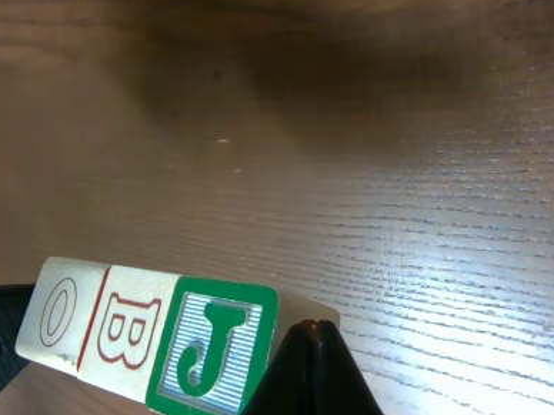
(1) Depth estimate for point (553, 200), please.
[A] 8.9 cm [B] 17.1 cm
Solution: [B] 17.1 cm
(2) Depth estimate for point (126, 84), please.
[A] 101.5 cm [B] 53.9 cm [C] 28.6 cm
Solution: [C] 28.6 cm
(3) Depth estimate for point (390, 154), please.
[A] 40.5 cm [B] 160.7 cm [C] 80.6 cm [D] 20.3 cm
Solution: [D] 20.3 cm
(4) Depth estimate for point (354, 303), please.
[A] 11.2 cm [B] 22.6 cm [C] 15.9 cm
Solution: [B] 22.6 cm
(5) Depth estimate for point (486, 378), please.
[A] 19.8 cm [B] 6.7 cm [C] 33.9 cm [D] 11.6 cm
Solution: [A] 19.8 cm
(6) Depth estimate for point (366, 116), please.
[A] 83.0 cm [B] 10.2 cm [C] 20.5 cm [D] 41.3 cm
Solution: [C] 20.5 cm
